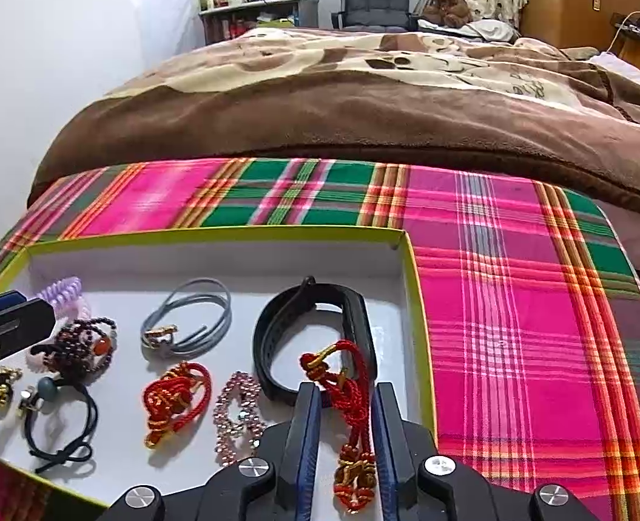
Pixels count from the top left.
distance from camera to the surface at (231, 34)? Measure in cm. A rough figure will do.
Roughly 228 cm

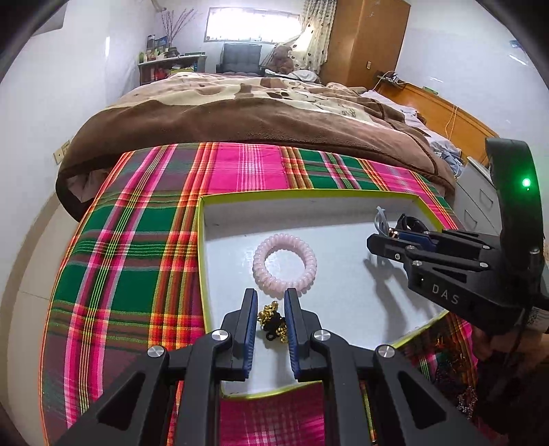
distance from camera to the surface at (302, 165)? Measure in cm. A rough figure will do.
Roughly 29 cm

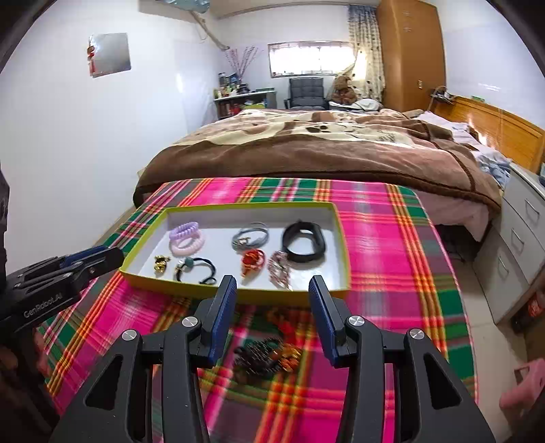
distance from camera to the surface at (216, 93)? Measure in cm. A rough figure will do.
Roughly 229 cm

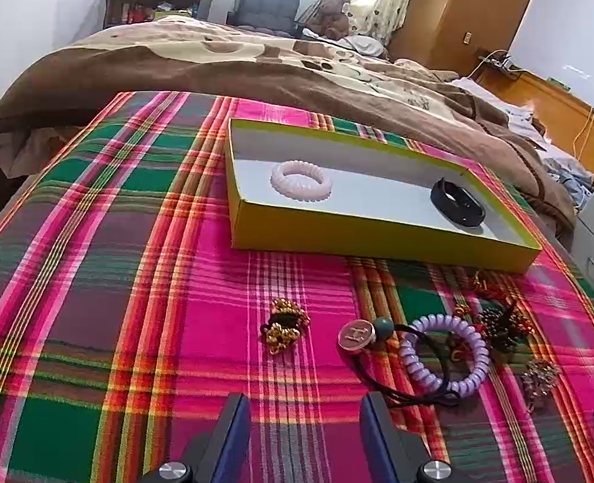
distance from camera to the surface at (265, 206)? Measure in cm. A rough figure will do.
Roughly 20 cm

